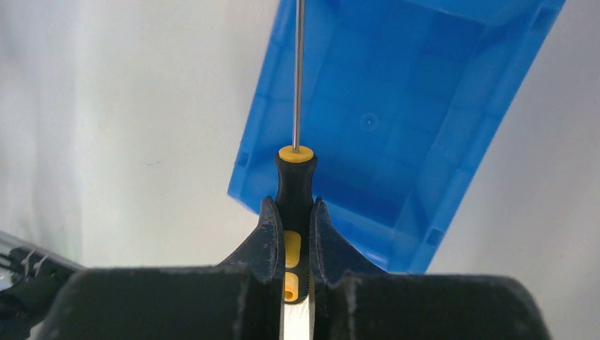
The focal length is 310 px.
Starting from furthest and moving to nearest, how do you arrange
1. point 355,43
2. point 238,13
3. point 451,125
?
point 238,13 → point 355,43 → point 451,125

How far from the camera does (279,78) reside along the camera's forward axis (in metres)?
0.219

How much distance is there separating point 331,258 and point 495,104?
0.518ft

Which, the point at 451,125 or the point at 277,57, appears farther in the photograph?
the point at 451,125

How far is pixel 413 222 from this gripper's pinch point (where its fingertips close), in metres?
0.148

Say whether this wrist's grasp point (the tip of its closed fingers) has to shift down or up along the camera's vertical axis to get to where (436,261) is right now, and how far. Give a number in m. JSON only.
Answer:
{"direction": "down", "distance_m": 0.076}

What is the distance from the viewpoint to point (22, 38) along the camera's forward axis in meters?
0.403

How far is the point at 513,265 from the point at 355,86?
9.05 inches

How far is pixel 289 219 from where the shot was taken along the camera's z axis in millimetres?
119

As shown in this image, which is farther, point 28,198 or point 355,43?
point 28,198

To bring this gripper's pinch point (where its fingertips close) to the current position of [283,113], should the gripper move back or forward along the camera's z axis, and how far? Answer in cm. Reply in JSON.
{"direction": "forward", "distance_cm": 8.9}

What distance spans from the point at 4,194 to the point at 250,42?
1.584 feet

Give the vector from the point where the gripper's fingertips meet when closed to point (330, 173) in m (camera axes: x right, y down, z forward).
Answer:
(0.030, -0.014, 0.169)

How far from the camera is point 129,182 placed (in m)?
0.402

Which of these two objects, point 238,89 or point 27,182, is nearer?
point 238,89

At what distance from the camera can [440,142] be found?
0.272 metres

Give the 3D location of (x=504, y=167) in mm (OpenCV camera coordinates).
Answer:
(184, -2, 276)

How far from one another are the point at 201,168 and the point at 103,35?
201mm

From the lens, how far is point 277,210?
0.391ft

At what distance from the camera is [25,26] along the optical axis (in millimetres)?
397

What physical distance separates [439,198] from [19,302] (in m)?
0.528

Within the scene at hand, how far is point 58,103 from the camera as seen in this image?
1.342 feet

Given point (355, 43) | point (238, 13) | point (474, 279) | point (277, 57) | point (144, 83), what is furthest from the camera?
point (144, 83)

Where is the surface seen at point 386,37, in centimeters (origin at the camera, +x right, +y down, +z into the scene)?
(7.7, -12.1, 27.9)

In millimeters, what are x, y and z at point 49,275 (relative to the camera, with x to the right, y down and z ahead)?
(-379, 159, 453)

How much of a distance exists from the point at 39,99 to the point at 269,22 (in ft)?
1.159

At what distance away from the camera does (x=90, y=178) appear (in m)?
0.421
